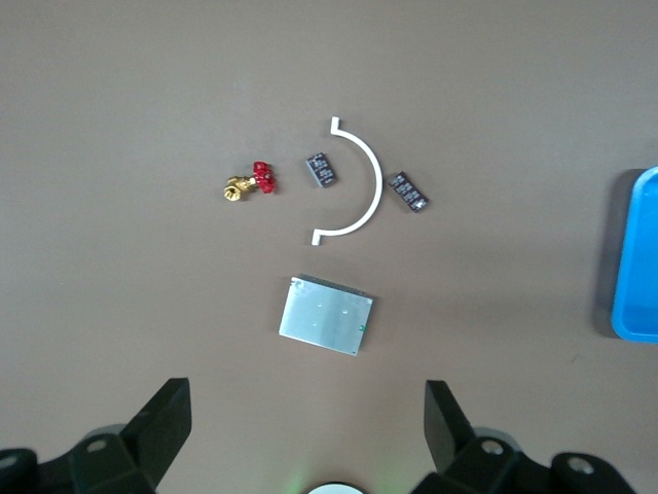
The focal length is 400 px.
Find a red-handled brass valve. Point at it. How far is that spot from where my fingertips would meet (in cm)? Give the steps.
Where the fingertips would meet: at (307, 402), depth: about 16.4 cm
Red-handled brass valve: at (239, 185), depth: about 61.8 cm
Forward = object depth - fingertip depth = 61.8 - 16.4 = 45.4 cm
Right of the fingertips: about -13.4 cm
Down from the fingertips: about -16.4 cm
Straight-line distance = sqrt(forward^2 + right^2 + down^2) = sqrt(45.4^2 + (-13.4)^2 + (-16.4)^2) = 50.1 cm
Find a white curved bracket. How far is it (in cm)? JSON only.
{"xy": [319, 234], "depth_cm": 62.6}
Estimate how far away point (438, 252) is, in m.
0.637
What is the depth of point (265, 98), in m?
0.623
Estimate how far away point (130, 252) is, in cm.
68.2
